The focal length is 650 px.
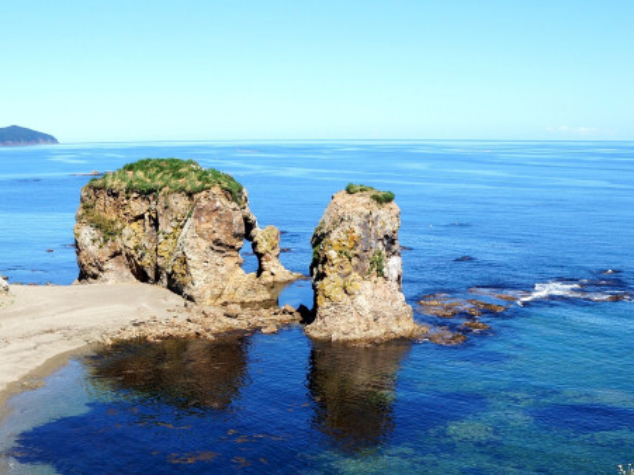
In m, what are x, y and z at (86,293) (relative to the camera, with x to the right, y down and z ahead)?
(-24.57, 5.92, 69.39)

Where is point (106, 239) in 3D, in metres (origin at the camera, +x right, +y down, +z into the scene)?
(-25.22, 0.26, 77.88)

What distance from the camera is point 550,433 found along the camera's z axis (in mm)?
40204

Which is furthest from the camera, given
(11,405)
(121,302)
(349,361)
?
(121,302)

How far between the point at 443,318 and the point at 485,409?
2186cm

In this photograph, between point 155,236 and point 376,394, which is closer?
point 376,394

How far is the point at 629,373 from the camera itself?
50.4 meters

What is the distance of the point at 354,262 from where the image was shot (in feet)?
200

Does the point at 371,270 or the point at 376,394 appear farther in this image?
the point at 371,270

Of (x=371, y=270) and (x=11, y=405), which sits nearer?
(x=11, y=405)

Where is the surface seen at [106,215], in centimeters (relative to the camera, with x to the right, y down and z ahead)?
(-2558, -264, 7900)

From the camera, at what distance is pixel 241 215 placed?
240ft

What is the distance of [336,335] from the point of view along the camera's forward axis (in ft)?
194

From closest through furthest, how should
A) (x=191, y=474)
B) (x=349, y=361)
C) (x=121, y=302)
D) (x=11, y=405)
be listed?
(x=191, y=474), (x=11, y=405), (x=349, y=361), (x=121, y=302)

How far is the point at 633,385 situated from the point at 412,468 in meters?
21.4

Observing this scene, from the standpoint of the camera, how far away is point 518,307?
69.3 meters

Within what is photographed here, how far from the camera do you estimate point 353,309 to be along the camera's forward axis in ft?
197

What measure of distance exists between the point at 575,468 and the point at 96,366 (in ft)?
117

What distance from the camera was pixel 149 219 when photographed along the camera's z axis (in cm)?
7650

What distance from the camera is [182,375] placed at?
164ft

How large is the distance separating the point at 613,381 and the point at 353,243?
80.3 feet

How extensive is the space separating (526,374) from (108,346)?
34.7 meters

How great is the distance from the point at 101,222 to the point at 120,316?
1909cm
